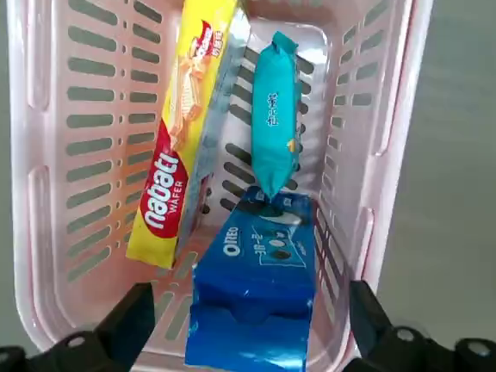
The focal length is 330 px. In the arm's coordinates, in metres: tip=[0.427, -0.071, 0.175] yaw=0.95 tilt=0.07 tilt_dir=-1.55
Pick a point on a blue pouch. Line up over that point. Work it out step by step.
Blue pouch: at (254, 304)
Spot straight below the gripper: (254, 283)
Gap right in the image ≈ 0.001 m
Gap up in the image ≈ -0.009 m
Image right, in the arm's axes = (cos(yaw), sin(yaw)) = (cos(0.95), sin(0.95)) = (0.582, 0.813)
Image up, in the arm's axes = (-sin(yaw), cos(yaw)) = (-0.813, 0.582)
Move = gap right * image right + gap up * image up = 0.001 * (0.582, 0.813) + (-0.009) * (-0.813, 0.582) = (0.008, -0.004) m
Goal = tip + move = (0.427, -0.071) + (0.008, -0.004) = (0.435, -0.075) m
Distance to move = sqrt(0.008^2 + (-0.004)^2) = 0.009 m
Lined up before moving (within 0.02 m)? 0.009 < 0.02, so yes
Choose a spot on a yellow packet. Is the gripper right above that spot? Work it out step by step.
Yellow packet: at (180, 170)
Spot straight below the gripper: (254, 283)
Gap right in the image ≈ -0.058 m
Gap up in the image ≈ 0.041 m
Image right, in the arm's axes = (cos(yaw), sin(yaw)) = (cos(0.95), sin(0.95)) = (0.582, 0.813)
Image up, in the arm's axes = (-sin(yaw), cos(yaw)) = (-0.813, 0.582)
Move = gap right * image right + gap up * image up = -0.058 * (0.582, 0.813) + 0.041 * (-0.813, 0.582) = (-0.067, -0.023) m
Goal = tip + move = (0.427, -0.071) + (-0.067, -0.023) = (0.360, -0.094) m
Distance to move = sqrt((-0.067)^2 + (-0.023)^2) = 0.071 m
Lined up (within 0.02 m)? 0.071 >= 0.02, so no
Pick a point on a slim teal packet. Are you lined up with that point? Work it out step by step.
Slim teal packet: at (277, 127)
Spot straight below the gripper: (254, 283)
Gap right in the image ≈ 0.006 m
Gap up in the image ≈ 0.067 m
Image right, in the arm's axes = (cos(yaw), sin(yaw)) = (cos(0.95), sin(0.95)) = (0.582, 0.813)
Image up, in the arm's axes = (-sin(yaw), cos(yaw)) = (-0.813, 0.582)
Move = gap right * image right + gap up * image up = 0.006 * (0.582, 0.813) + 0.067 * (-0.813, 0.582) = (-0.051, 0.044) m
Goal = tip + move = (0.427, -0.071) + (-0.051, 0.044) = (0.376, -0.027) m
Distance to move = sqrt((-0.051)^2 + 0.044^2) = 0.067 m
Lined up (within 0.02 m)? 0.067 >= 0.02, so no
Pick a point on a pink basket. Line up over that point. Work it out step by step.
Pink basket: at (46, 132)
Spot straight below the gripper: (254, 283)
Gap right in the image ≈ -0.116 m
Gap up in the image ≈ 0.069 m
Image right, in the arm's axes = (cos(yaw), sin(yaw)) = (cos(0.95), sin(0.95)) = (0.582, 0.813)
Image up, in the arm's axes = (-sin(yaw), cos(yaw)) = (-0.813, 0.582)
Move = gap right * image right + gap up * image up = -0.116 * (0.582, 0.813) + 0.069 * (-0.813, 0.582) = (-0.124, -0.054) m
Goal = tip + move = (0.427, -0.071) + (-0.124, -0.054) = (0.303, -0.125) m
Distance to move = sqrt((-0.124)^2 + (-0.054)^2) = 0.135 m
Lined up before moving (within 0.02 m)? 0.135 >= 0.02, so no
